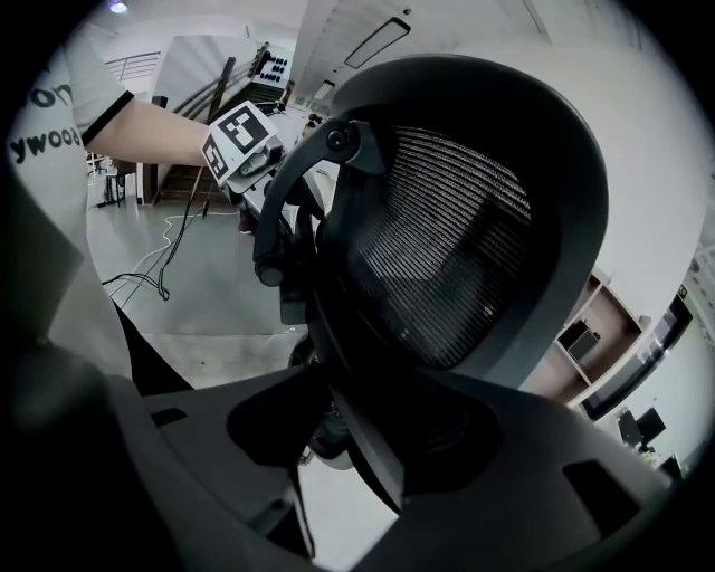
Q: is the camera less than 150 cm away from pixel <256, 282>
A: yes
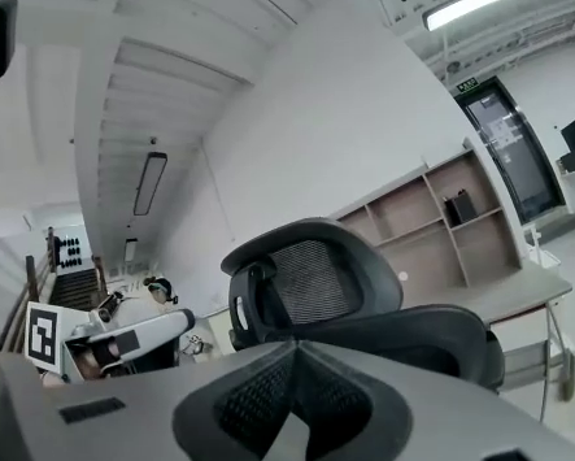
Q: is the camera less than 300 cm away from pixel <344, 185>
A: yes
